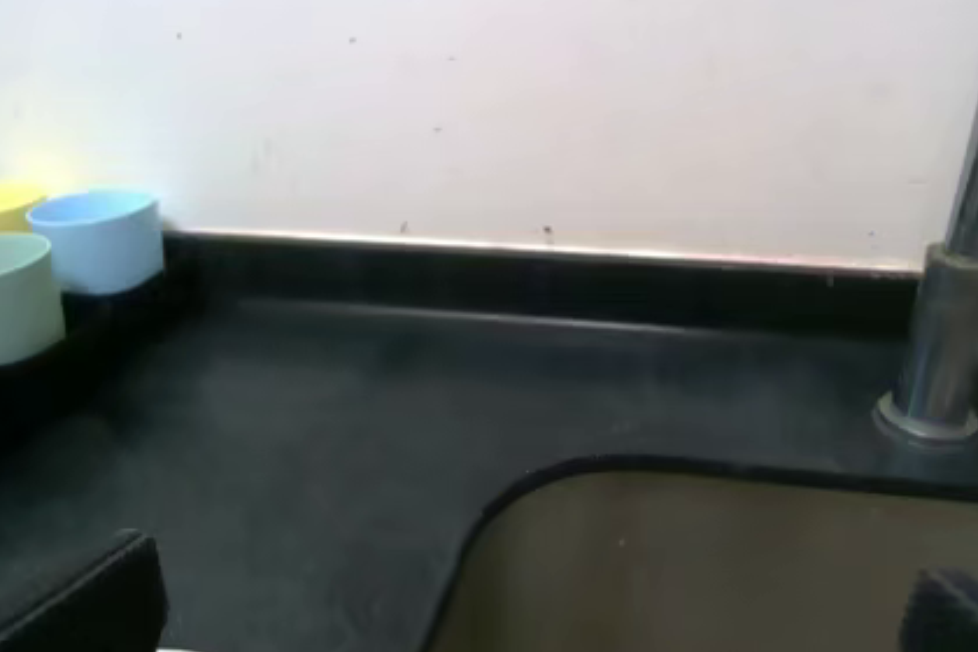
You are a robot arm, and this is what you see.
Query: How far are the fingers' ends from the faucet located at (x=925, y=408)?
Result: 336 millimetres
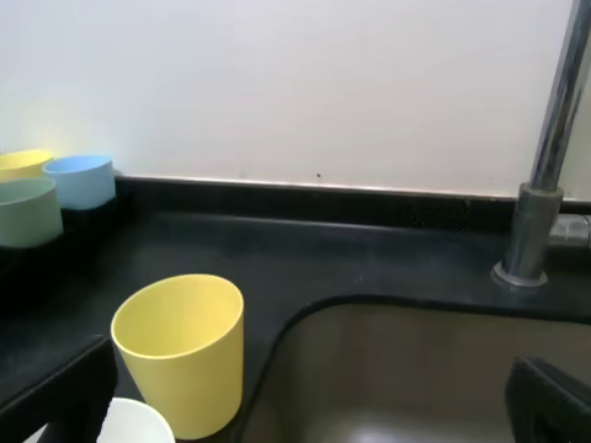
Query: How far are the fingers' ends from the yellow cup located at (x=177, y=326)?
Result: 201 millimetres
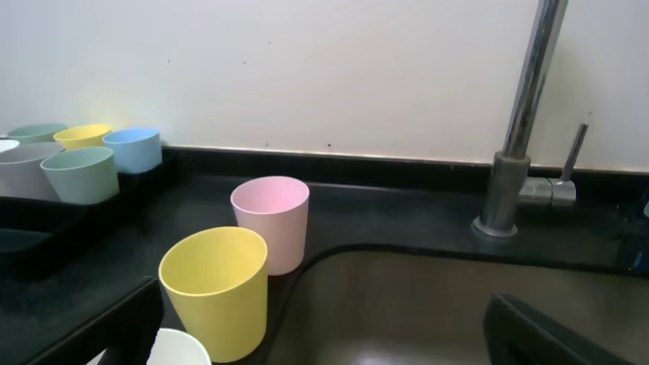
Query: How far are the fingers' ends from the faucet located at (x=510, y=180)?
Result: 320 millimetres
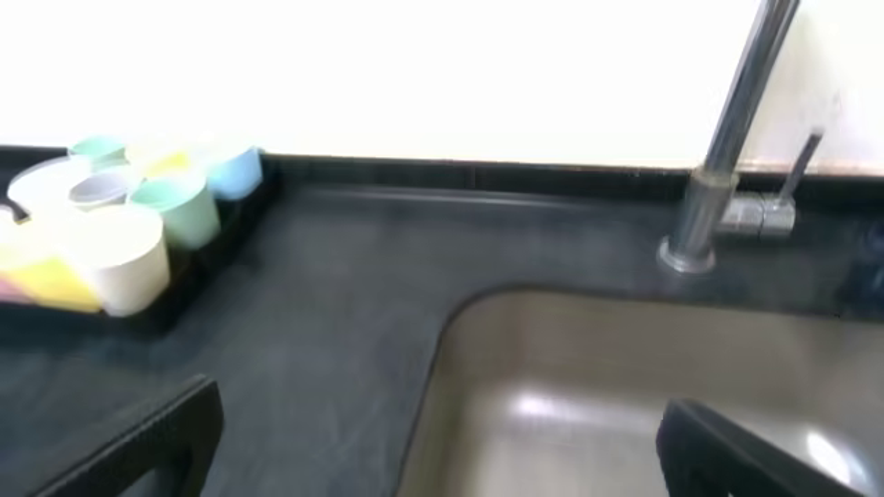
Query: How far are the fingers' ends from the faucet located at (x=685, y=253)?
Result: 382 millimetres
